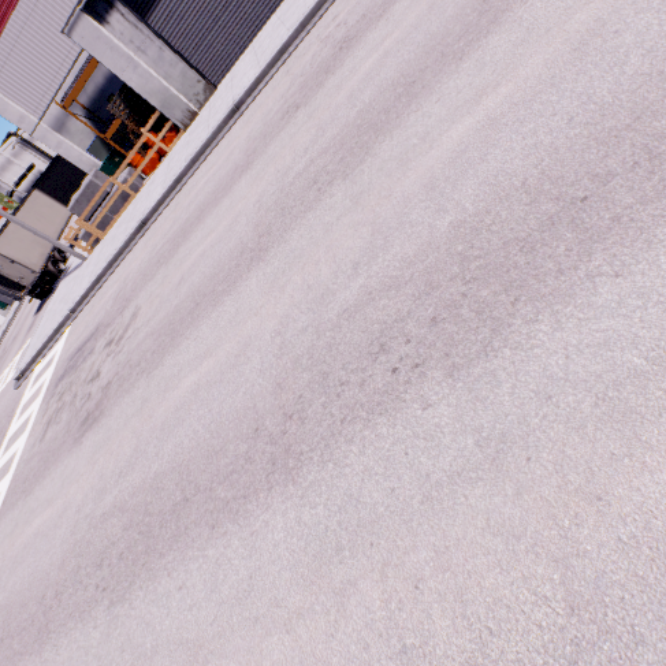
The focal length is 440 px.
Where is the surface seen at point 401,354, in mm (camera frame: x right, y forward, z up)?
(583, 3896, -185)

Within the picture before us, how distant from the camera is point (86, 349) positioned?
40.3ft

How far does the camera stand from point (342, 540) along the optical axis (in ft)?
11.3

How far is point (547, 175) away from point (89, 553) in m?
7.39

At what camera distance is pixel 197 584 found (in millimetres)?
4332

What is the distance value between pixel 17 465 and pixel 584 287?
14.0 m

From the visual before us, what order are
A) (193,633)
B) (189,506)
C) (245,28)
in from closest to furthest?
(193,633) < (189,506) < (245,28)

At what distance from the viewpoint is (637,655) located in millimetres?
2116

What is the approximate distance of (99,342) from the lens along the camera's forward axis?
11.6m

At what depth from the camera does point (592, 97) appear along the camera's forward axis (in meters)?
3.76

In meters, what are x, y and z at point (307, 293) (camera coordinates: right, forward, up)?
(-0.34, 5.43, 0.50)

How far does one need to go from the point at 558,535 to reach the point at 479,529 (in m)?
0.45

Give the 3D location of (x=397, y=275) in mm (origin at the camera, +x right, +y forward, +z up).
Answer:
(626, 4418, 583)

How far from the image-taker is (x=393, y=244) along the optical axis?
4697mm

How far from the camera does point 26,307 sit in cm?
3415

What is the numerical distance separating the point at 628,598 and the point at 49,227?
32108 mm

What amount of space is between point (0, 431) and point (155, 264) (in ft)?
34.6

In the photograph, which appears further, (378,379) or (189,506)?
(189,506)

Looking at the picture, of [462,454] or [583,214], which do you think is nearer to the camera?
[462,454]

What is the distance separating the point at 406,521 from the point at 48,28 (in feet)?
89.1

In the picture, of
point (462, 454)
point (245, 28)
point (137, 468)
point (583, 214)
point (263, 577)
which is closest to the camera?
point (462, 454)

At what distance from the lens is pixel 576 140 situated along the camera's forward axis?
367cm
